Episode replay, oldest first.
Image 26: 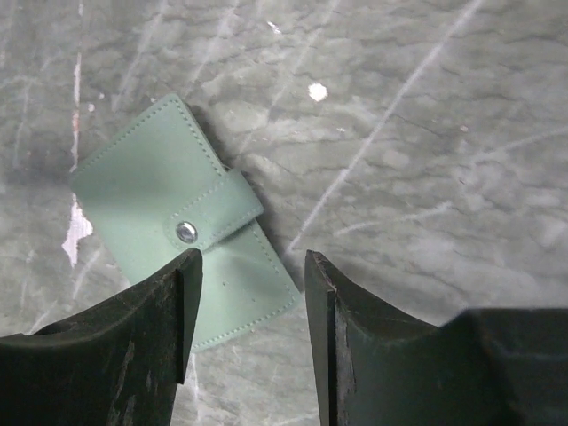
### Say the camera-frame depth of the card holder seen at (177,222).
16.7 centimetres

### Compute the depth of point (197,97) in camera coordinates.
16.7 centimetres

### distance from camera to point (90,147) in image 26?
19.0 centimetres

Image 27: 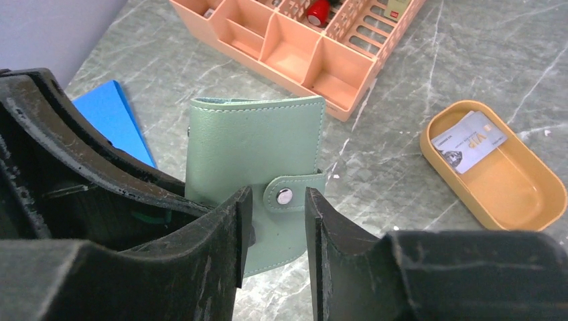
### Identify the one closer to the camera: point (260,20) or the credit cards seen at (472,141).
the credit cards seen at (472,141)

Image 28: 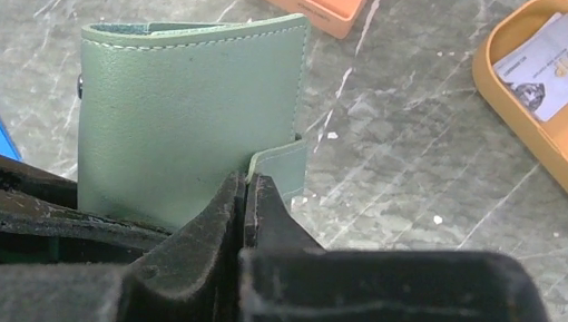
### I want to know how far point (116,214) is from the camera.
13.3 centimetres

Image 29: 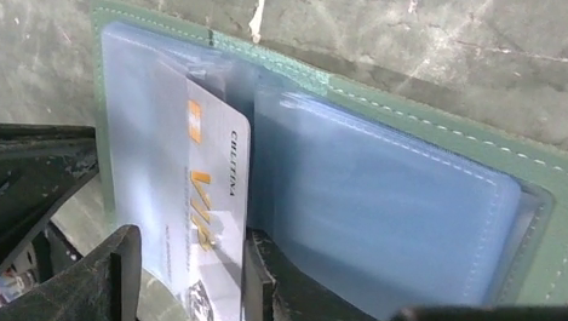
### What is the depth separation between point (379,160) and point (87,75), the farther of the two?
9.0 centimetres

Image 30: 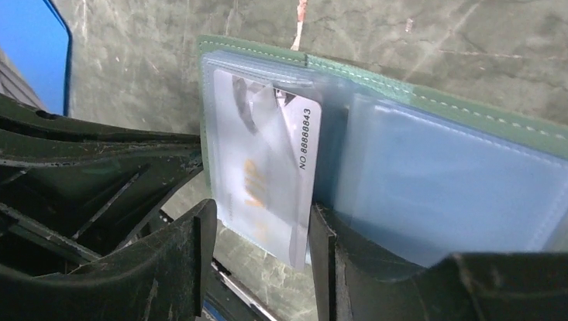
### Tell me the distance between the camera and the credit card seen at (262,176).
14.8 centimetres

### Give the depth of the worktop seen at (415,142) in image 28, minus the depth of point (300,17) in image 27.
-7.2 centimetres

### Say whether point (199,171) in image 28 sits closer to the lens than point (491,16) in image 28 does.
yes

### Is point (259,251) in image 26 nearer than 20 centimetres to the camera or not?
yes

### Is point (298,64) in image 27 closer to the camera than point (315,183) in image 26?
no

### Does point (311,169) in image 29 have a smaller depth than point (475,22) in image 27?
yes

